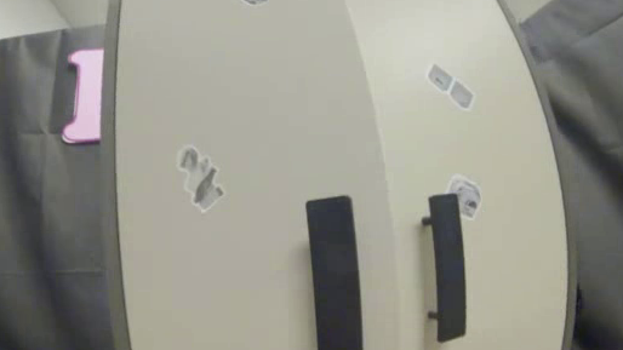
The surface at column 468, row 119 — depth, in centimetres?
I'd estimate 40.8 cm.
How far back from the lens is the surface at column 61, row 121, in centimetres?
About 88.7 cm from the camera.
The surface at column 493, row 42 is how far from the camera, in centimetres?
That's 45.2 cm.
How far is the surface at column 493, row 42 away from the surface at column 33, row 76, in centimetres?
They're about 117.5 cm apart.
